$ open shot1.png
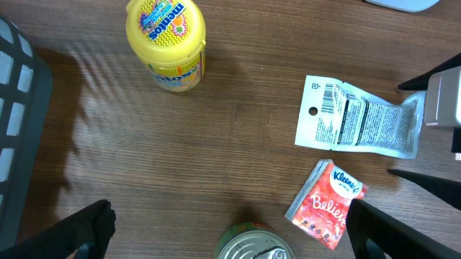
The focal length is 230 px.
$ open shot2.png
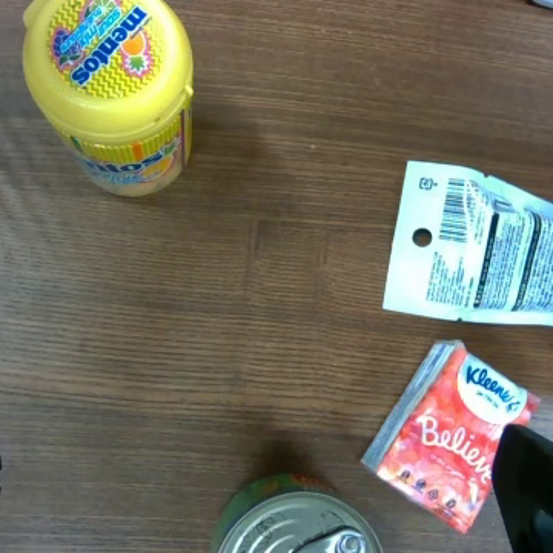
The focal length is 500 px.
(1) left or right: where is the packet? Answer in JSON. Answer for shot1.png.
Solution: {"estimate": "right"}
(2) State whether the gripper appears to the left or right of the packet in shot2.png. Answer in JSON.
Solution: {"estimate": "left"}
